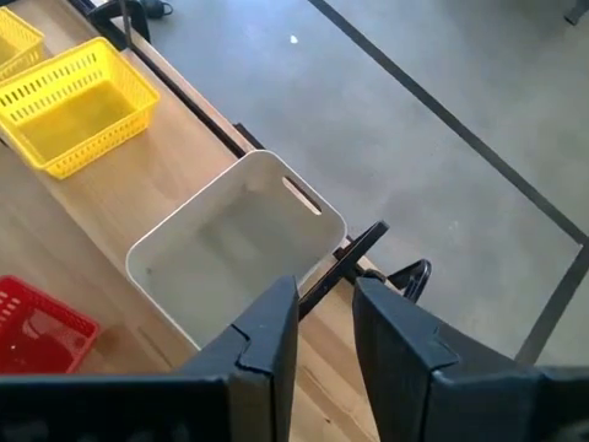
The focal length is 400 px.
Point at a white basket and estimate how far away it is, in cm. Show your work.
Position in the image: (253, 232)
Edges: (160, 309), (311, 188)
Apparent size = sqrt((311 - 160)^2 + (309 - 188)^2) = 193 px
Actual size ≈ 21.3 cm
Distance = focal length * actual size / apparent size = 400 * 21.3 / 193 = 44.1 cm
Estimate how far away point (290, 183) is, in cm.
48.1
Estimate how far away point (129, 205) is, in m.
0.470
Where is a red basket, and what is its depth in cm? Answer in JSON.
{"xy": [21, 333], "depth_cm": 43.1}
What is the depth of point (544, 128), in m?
1.747
